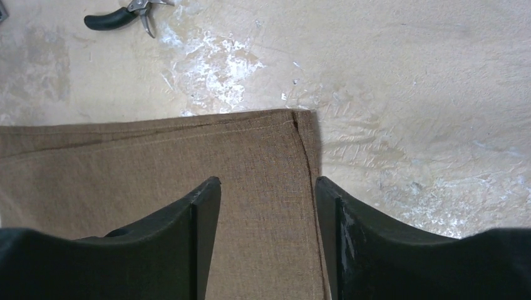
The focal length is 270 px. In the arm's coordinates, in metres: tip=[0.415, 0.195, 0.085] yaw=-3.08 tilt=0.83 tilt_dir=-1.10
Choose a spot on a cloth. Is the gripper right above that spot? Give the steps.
Cloth: at (91, 175)
Where the gripper would land: (304, 161)
Error right in the image ~ -0.250 m
Error up in the image ~ -0.033 m
Image right, in the arm's axes = (cos(yaw), sin(yaw)) = (cos(-3.08), sin(-3.08)) = (-0.998, -0.062)
Image up, in the arm's axes = (-sin(yaw), cos(yaw)) = (0.062, -0.998)
Move = error right * image right + error up * image up = -0.250 * (-0.998, -0.062) + (-0.033) * (0.062, -0.998) = (0.247, 0.048) m
Target = tip + move = (0.415, 0.195) + (0.247, 0.048) = (0.662, 0.243) m
Distance to move = sqrt(0.247**2 + 0.048**2) = 0.252 m
Lined up (within 0.02 m)? 0.252 >= 0.02, so no
